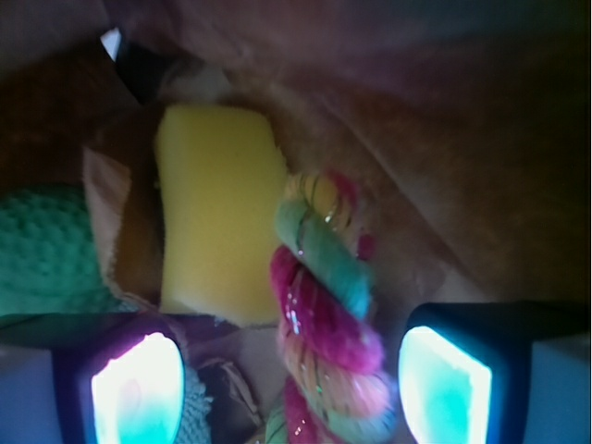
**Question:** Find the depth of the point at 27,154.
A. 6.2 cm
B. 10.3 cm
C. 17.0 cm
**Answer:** B.

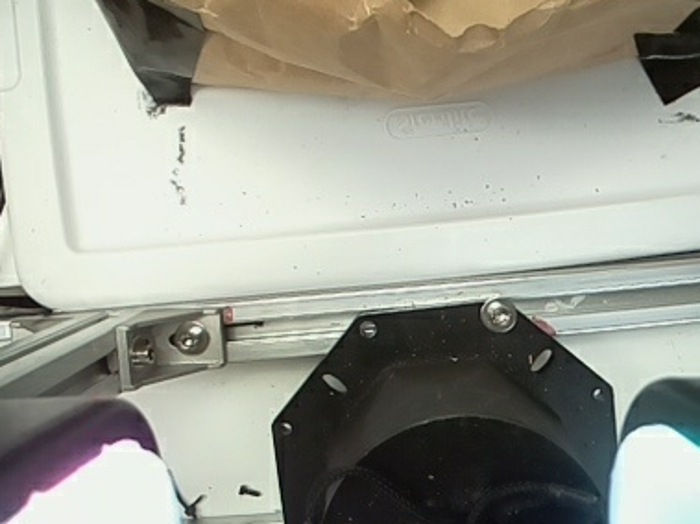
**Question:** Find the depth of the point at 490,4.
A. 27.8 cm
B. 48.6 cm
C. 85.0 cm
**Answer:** A.

